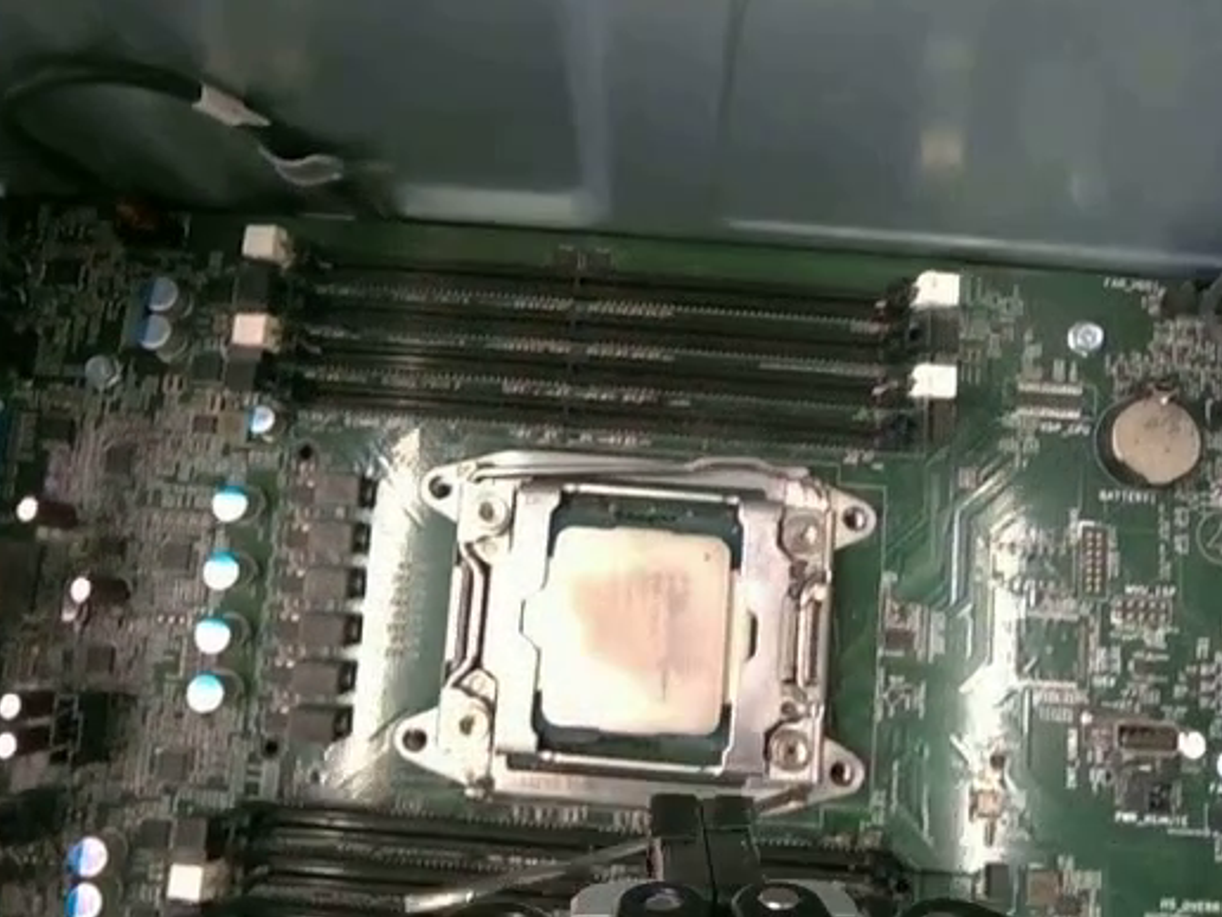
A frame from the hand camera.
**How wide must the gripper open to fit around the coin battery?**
Approx. 2.3 cm.

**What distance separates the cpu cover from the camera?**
Approx. 20.4 cm.

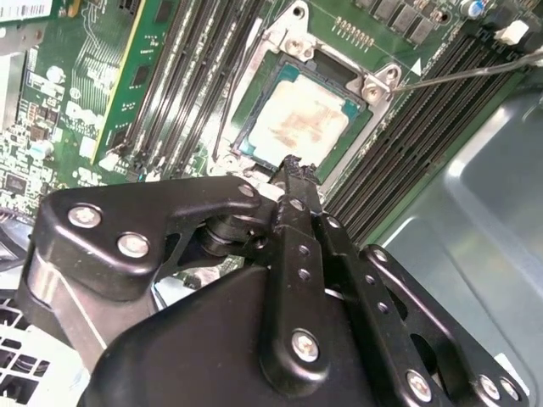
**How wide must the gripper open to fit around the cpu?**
Approx. 4.3 cm.

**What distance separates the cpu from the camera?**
Approx. 17.6 cm.

